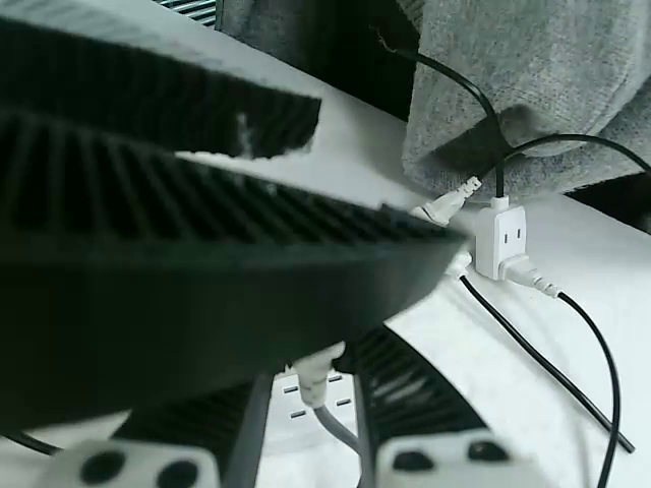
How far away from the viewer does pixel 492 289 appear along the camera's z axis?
0.33m

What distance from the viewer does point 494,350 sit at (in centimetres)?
29.0

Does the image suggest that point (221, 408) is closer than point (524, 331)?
Yes

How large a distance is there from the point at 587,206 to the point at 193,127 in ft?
1.43

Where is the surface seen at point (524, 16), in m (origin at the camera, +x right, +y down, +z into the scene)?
(0.118, -0.128, 0.268)

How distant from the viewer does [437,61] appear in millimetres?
314

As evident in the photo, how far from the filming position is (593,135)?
11.03 inches

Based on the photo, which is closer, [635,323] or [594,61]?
[594,61]

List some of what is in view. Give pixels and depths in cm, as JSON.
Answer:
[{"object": "white outlet socket", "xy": [500, 239], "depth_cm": 31.4}]

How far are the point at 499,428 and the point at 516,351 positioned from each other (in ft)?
0.19

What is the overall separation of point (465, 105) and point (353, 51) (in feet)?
0.74

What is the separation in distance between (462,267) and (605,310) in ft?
0.39

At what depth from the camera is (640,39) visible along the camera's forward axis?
0.823ft

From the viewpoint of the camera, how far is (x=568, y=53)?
0.26 meters

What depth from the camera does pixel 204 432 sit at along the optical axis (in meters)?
0.08

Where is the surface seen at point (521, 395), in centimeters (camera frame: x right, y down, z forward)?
(11.7, 9.2, 27.0)

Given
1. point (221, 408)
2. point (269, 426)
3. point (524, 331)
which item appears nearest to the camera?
point (221, 408)

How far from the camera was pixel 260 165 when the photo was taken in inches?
14.90
